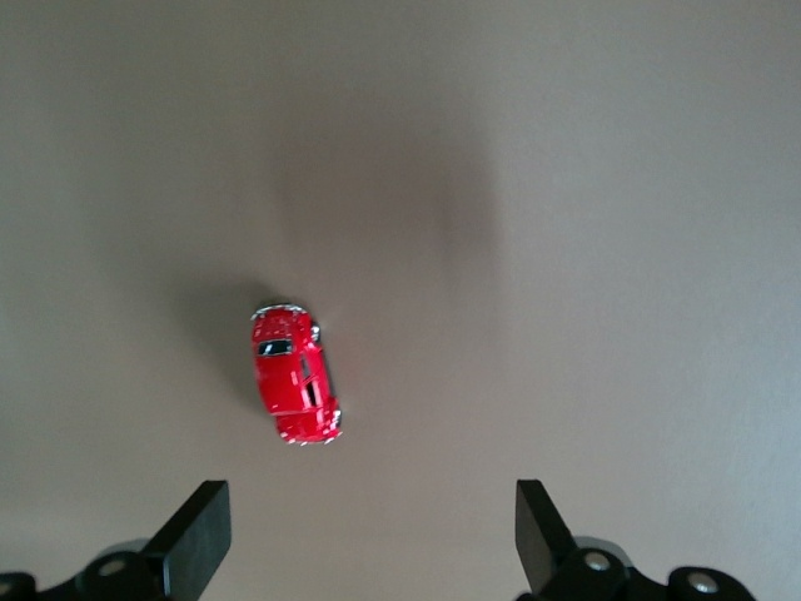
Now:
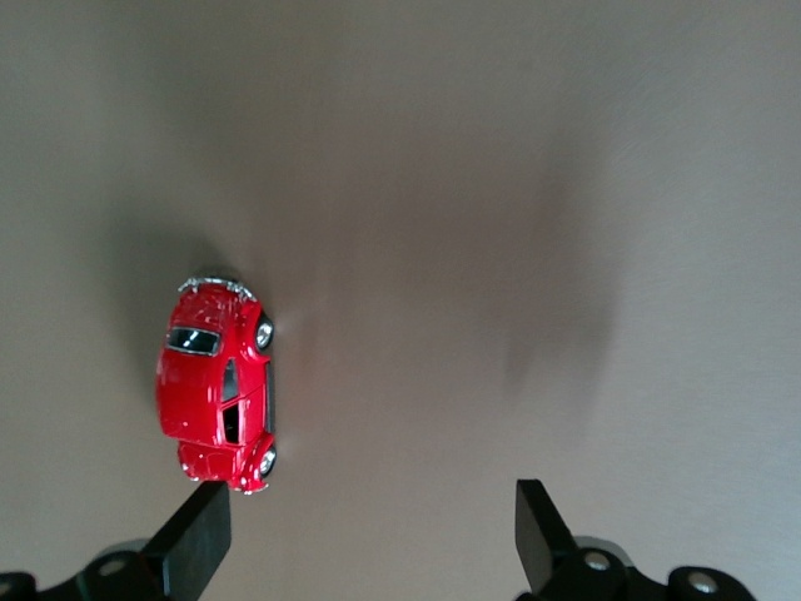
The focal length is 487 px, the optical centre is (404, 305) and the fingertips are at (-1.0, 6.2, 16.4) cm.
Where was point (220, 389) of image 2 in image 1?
[300, 374]
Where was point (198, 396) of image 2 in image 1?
[285, 382]
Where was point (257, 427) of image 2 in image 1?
[325, 394]
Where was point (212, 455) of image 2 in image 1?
[302, 418]
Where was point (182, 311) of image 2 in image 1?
[258, 331]
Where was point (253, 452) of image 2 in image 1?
[327, 411]
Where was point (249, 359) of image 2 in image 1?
[311, 351]
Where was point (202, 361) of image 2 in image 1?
[283, 359]
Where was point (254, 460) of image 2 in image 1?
[329, 416]
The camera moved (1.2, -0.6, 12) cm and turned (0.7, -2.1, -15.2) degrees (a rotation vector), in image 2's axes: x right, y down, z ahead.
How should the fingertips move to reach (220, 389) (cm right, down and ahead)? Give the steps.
Same point in image 1: (300, 374)
Lens distortion: small
Corrected for the turn = (300, 374) rotated by (-0.7, 2.1, 15.2) degrees = (303, 352)
Shift in x = 303 - 220 = 83 px
Pixels from centre = 303 - 404 = -101 px
Depth = (focal length * move right - pixels from centre * move ahead) / shift = (487 * 1.2 - (-101) * 12) / 83 = (584.4 - (-1212)) / 83 = 1796.4 / 83 = 21.6 cm
Right of the camera = (x - centre x) * depth / focal length = (220 - 404) * 21.6 / 487 = -8.2 cm
Down from the camera = (y - centre y) * depth / focal length = (389 - 305) * 21.6 / 487 = 3.7 cm
Offset = (right, down, depth) - fingertips = (-8.2, 3.7, 21.6) - (-1.0, 6.2, 16.4) = (-7.2, -2.5, 5.2) cm
Between the fingers? no
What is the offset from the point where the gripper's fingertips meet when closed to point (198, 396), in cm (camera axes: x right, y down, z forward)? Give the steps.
Same point in image 1: (285, 382)
Lens distortion: small
Corrected for the turn = (285, 382) rotated by (-0.7, 2.1, 15.2) degrees = (287, 356)
Shift in x = 287 - 198 = 89 px
Pixels from centre = 287 - 404 = -117 px
Depth = (focal length * move right - pixels from centre * move ahead) / shift = (487 * 1.2 - (-117) * 12) / 89 = (584.4 - (-1404)) / 89 = 1988.4 / 89 = 22.3 cm
Right of the camera = (x - centre x) * depth / focal length = (198 - 404) * 22.3 / 487 = -9.4 cm
Down from the camera = (y - centre y) * depth / focal length = (396 - 305) * 22.3 / 487 = 4.2 cm
Offset = (right, down, depth) - fingertips = (-9.4, 4.2, 22.3) - (-1.0, 6.2, 16.4) = (-8.4, -2.0, 5.9) cm
Between the fingers? no
